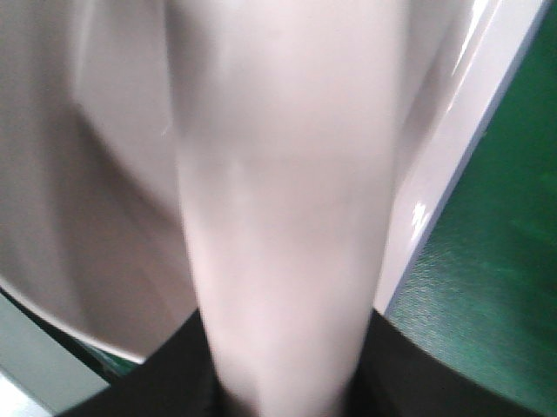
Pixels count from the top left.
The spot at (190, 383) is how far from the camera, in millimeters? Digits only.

70

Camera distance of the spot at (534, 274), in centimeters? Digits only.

19

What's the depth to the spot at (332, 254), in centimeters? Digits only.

8

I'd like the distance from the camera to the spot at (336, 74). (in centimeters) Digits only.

8

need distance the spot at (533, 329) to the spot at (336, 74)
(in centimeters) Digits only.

17

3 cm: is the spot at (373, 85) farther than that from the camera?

yes

